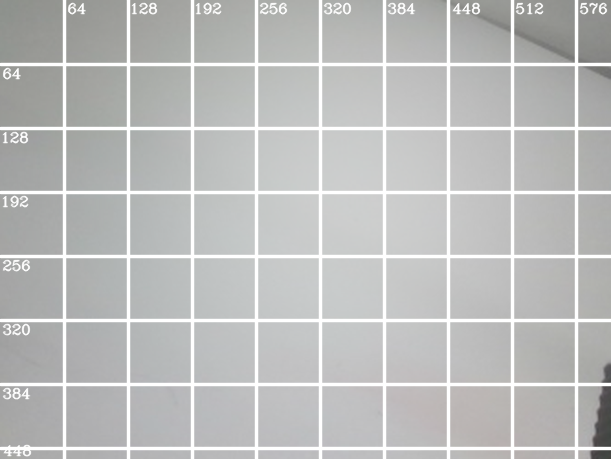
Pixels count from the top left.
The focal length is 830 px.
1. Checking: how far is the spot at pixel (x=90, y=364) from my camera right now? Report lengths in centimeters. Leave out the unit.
43.9
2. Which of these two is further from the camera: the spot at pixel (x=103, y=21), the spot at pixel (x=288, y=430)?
spot at pixel (x=103, y=21)
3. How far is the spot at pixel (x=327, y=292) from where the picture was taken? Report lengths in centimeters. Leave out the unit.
47.7
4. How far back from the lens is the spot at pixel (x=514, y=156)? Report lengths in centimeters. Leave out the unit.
53.6
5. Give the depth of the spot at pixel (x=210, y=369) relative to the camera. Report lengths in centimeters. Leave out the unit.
44.7
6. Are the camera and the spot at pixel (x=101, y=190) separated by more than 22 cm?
yes
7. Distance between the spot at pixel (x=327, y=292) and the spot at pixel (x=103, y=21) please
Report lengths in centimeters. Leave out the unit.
23.8
